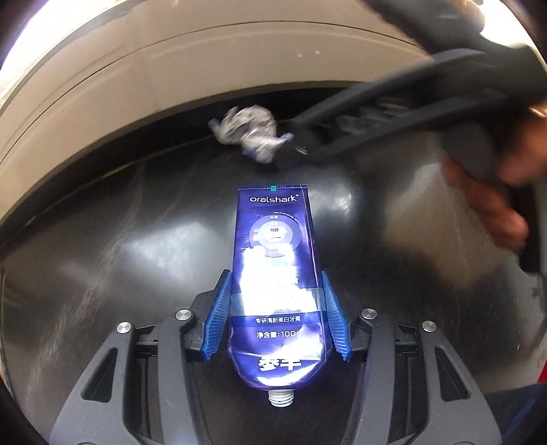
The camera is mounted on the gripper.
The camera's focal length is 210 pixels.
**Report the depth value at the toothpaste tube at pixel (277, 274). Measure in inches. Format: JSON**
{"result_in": 4.2}

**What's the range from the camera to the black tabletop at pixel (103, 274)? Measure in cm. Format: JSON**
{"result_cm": 12.4}

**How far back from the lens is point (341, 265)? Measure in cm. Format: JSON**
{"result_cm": 13.1}

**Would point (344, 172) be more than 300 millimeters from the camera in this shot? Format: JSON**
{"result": false}

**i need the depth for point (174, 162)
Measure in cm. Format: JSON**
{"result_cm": 18.4}

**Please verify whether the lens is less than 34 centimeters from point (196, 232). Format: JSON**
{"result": true}

